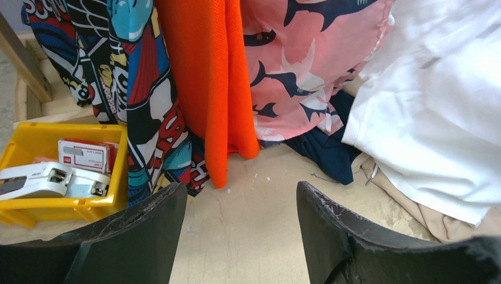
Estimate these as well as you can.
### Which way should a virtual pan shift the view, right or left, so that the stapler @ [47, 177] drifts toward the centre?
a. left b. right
a

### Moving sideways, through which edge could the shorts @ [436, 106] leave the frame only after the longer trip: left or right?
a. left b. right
a

